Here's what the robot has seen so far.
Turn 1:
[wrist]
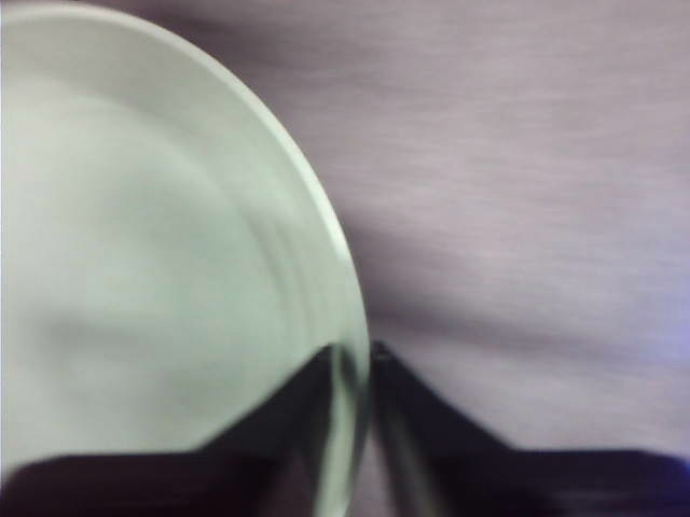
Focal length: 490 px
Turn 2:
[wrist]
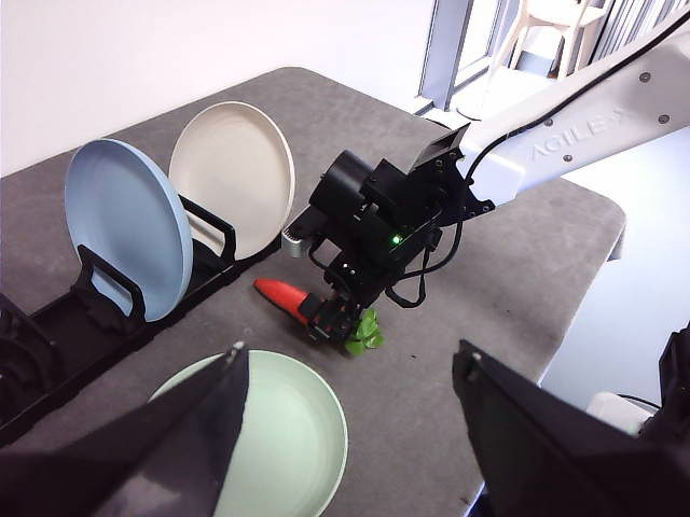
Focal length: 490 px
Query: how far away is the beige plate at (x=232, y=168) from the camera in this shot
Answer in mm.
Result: approx. 658 mm
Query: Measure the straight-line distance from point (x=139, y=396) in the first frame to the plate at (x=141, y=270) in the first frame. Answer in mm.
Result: approx. 40 mm
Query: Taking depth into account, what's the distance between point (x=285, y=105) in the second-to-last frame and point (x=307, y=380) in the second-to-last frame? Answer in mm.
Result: approx. 91 mm
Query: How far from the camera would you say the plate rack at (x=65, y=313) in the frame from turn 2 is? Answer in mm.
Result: approx. 578 mm
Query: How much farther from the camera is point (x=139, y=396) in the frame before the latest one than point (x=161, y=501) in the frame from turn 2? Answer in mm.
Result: 72 mm
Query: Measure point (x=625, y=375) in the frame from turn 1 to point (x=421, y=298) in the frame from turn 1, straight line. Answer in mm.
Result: approx. 63 mm
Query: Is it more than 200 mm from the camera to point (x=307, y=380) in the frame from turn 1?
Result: no
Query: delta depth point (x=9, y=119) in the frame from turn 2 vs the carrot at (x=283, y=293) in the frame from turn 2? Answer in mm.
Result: approx. 135 mm
